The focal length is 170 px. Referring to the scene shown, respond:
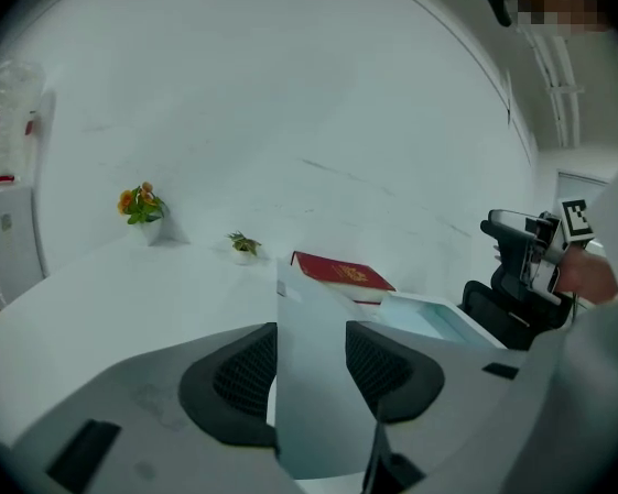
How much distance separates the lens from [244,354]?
0.063 m

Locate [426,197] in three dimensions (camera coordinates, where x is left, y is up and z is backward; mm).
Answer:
(-465, 193, -561)

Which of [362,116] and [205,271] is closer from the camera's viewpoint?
[205,271]

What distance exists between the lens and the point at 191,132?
12.76 inches

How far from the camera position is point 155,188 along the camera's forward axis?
0.346 meters

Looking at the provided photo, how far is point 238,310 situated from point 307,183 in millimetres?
363

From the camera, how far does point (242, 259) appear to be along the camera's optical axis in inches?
15.90

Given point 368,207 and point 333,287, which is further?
point 368,207

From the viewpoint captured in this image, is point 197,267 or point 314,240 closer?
point 197,267

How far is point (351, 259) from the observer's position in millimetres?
564

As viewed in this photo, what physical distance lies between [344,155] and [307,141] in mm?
114

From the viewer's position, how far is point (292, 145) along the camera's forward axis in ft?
1.315

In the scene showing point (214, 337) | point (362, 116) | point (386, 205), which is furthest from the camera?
point (386, 205)

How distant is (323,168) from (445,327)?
550mm

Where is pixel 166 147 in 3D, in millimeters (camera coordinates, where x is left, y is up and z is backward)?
(380, 262, -319)

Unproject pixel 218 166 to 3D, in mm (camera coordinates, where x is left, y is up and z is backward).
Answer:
(236, 209, -375)

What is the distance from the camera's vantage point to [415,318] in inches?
15.25

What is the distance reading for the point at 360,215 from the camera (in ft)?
1.700

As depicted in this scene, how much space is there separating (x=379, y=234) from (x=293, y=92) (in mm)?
520

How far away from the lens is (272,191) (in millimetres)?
433

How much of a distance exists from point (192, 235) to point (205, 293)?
0.705 ft

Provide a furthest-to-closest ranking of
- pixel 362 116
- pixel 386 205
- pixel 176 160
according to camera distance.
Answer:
pixel 386 205
pixel 362 116
pixel 176 160

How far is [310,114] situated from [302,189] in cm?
21.4
